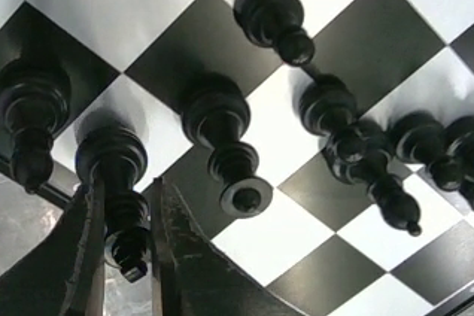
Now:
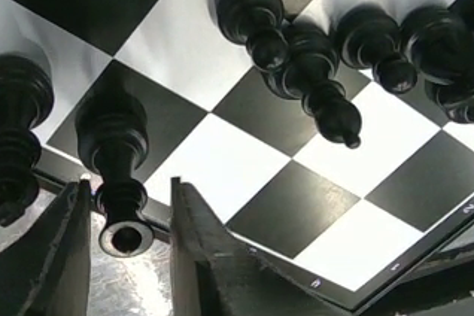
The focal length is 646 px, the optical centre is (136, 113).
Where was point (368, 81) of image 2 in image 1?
[411, 173]
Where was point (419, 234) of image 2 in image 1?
[431, 307]
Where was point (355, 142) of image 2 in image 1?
[416, 230]
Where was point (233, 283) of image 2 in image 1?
on the gripper
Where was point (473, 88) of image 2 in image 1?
out of view
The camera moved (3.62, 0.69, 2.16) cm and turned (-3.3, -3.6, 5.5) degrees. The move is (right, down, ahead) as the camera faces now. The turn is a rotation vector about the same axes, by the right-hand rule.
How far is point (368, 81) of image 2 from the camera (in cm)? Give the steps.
In image 1: (411, 173)
Lens distortion: small
With the camera's turn undone = (411, 173) rotated by (3.3, 3.6, -5.5) degrees = (462, 108)
Disparity in x = 462 - 368 = 94 px
Pixels from centre = 462 - 136 = 326 px
Depth = (focal length × move right - pixels from centre × move ahead) / disparity = (646 × 3.62 - 326 × 2.16) / 94 = (2338.52 - 704.16) / 94 = 1634.36 / 94 = 17.4 cm
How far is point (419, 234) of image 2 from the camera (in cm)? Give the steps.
In image 1: (431, 307)
Lens distortion: small
With the camera's turn undone = (431, 307) rotated by (3.3, 3.6, -5.5) degrees = (493, 241)
Disparity in x = 493 - 419 = 74 px
Pixels from centre = 493 - 136 = 357 px
Depth = (focal length × move right - pixels from centre × move ahead) / disparity = (646 × 3.62 - 357 × 2.16) / 74 = (2338.52 - 771.12) / 74 = 1567.4 / 74 = 21.2 cm
